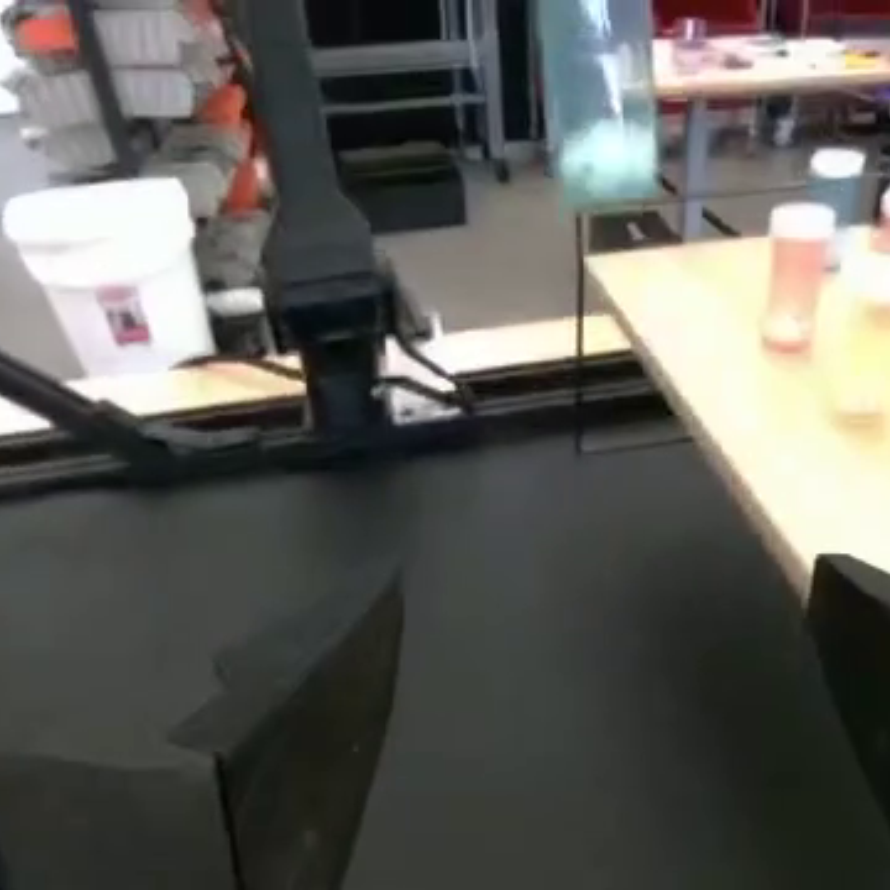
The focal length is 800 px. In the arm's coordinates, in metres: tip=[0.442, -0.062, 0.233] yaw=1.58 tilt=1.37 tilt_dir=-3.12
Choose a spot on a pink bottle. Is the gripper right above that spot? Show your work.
Pink bottle: at (802, 221)
Spot straight below the gripper: below the image
Gap right in the image: about 0.108 m
Gap up in the image: about 0.270 m
Image right, in the arm's axes = (cos(yaw), sin(yaw)) = (cos(1.58), sin(1.58)) = (-0.009, 1.000)
Image up, in the arm's axes = (-sin(yaw), cos(yaw)) = (-1.000, -0.009)
Move = gap right * image right + gap up * image up = 0.108 * (-0.009, 1.000) + 0.270 * (-1.000, -0.009) = (-0.271, 0.106) m
Goal = tip + move = (0.442, -0.062) + (-0.271, 0.106) = (0.171, 0.044) m
Distance to move = sqrt((-0.271)^2 + 0.106^2) = 0.291 m
Lined up (within 0.02 m)? 0.291 >= 0.02, so no
